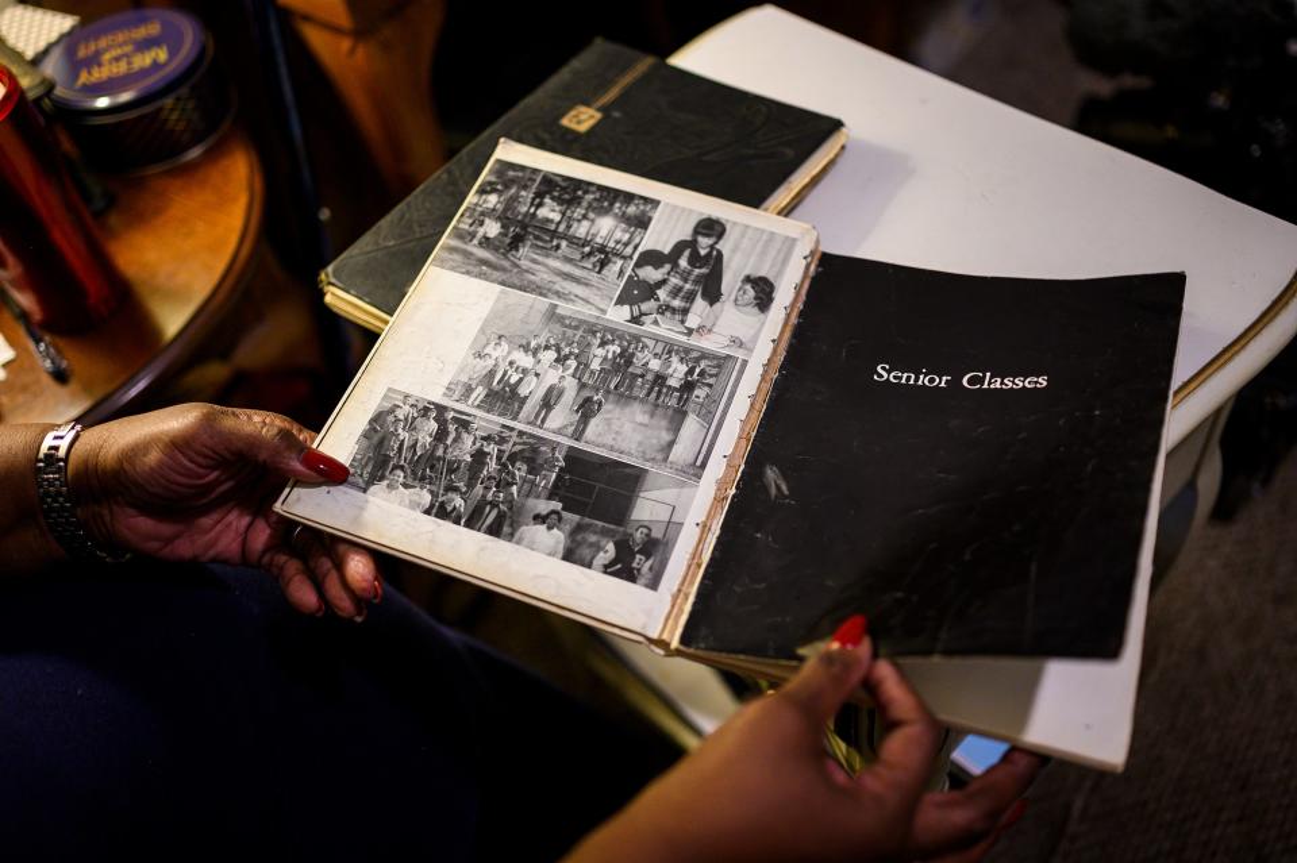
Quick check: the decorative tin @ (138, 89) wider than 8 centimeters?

Yep.

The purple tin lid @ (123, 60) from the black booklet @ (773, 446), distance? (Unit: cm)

56.1 centimeters or so.

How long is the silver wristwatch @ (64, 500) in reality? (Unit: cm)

Somewhere around 7.0 centimeters.

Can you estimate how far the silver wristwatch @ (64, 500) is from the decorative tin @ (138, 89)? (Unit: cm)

approx 32.9 centimeters

